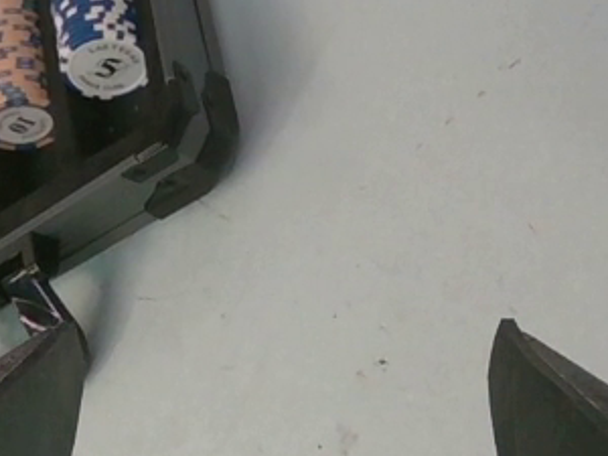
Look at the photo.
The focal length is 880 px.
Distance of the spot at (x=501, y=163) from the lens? 32.2 cm
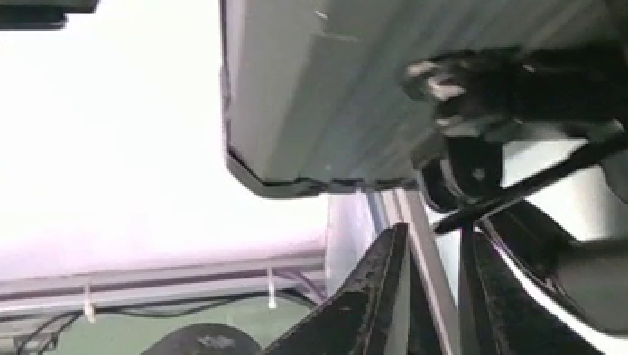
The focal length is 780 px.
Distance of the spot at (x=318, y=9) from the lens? 11.4 cm
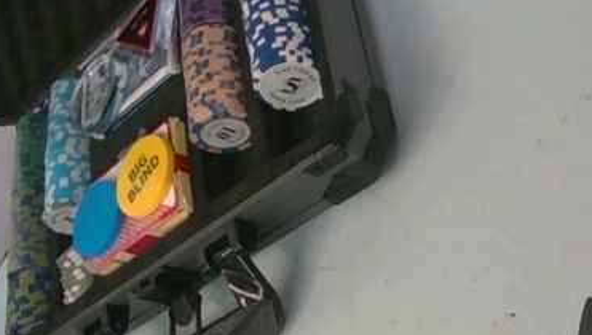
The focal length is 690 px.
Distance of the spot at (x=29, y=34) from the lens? 58.8 cm
